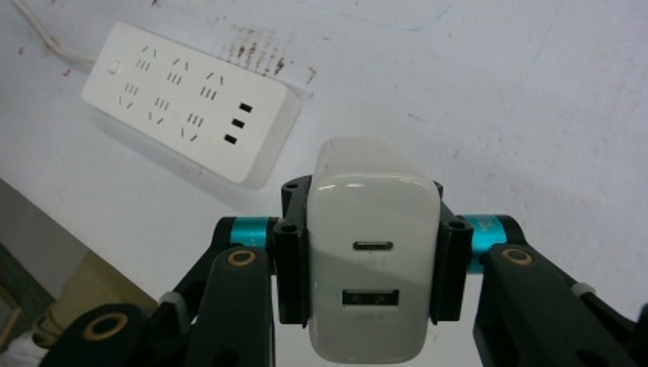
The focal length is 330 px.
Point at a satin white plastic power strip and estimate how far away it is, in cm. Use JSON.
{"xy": [217, 110], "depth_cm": 27.3}
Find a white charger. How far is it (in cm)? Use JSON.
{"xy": [375, 201], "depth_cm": 7.6}
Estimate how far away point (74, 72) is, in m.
0.378
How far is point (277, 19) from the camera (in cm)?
30.4
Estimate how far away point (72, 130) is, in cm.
36.5
